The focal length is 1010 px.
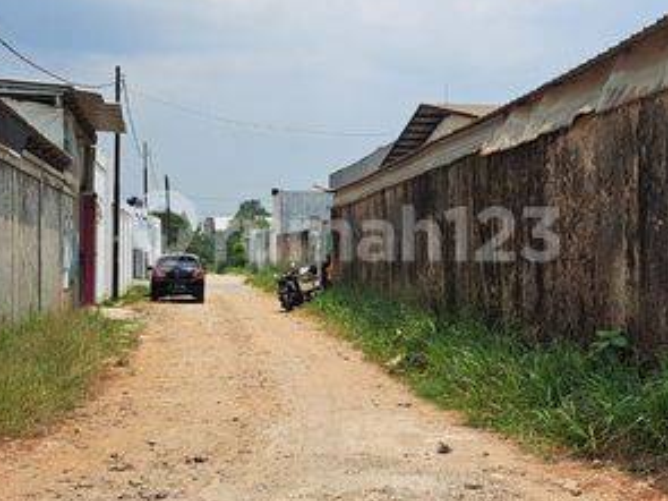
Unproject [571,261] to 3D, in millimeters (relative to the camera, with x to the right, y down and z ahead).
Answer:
(2255, 106, 9574)

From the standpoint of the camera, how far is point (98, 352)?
40.7 ft

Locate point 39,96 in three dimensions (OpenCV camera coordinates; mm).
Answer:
(-6017, -3152, 20715)

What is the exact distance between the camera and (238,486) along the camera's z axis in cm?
631

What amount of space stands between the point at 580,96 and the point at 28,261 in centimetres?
853

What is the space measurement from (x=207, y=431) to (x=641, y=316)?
361cm

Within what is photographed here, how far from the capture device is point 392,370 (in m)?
12.0

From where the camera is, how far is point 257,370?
1207cm

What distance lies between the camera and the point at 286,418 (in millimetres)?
8804

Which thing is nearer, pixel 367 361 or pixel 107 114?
pixel 367 361

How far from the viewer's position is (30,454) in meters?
7.28

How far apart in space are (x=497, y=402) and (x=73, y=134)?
15612 millimetres

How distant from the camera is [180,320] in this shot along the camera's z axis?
65.2 ft

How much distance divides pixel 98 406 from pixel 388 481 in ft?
12.9

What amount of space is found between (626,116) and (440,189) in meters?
6.31

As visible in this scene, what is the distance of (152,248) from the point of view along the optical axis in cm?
5123

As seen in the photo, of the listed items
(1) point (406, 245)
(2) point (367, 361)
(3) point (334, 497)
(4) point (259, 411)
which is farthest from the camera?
(1) point (406, 245)

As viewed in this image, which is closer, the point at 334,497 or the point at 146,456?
the point at 334,497

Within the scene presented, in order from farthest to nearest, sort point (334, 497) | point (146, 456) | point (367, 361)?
point (367, 361), point (146, 456), point (334, 497)

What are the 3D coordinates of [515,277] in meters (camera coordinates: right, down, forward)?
(2.00, 0.30, 11.14)

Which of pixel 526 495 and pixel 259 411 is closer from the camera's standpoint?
pixel 526 495

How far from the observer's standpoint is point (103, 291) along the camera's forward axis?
27510 mm

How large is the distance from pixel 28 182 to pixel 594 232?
28.3 ft
